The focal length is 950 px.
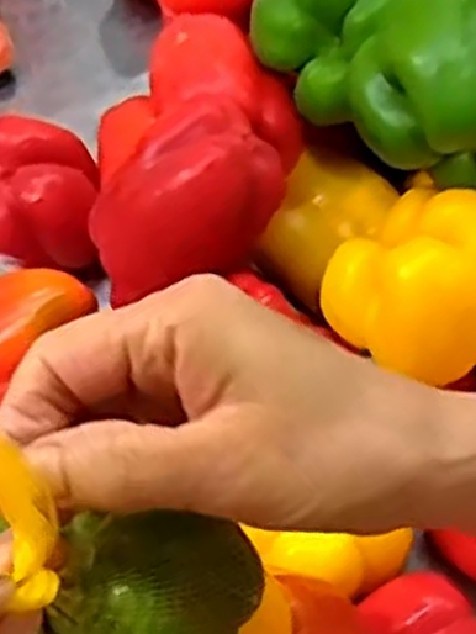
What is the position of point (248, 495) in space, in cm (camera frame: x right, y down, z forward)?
(0.3, 4.4, 23.4)

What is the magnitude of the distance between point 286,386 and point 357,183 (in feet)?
1.142

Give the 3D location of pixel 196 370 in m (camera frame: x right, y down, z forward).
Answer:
(-0.010, 0.014, 0.245)

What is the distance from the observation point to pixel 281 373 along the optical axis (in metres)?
0.240

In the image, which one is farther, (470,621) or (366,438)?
(470,621)

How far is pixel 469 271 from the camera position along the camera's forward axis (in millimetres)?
447

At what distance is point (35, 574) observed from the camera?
23.7 cm

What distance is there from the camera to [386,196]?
562 millimetres

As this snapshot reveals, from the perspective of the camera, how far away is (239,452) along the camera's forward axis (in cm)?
23.4

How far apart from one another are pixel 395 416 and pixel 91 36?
0.557 m

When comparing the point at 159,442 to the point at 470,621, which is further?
the point at 470,621

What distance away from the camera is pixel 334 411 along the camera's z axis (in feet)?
0.786

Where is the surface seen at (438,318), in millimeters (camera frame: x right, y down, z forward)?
(96, 1, 457)

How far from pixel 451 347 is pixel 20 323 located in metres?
0.234

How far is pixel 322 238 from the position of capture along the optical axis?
0.564 m

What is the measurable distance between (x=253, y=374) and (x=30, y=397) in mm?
58

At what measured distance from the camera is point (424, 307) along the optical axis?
456mm

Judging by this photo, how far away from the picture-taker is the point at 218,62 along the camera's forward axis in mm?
533
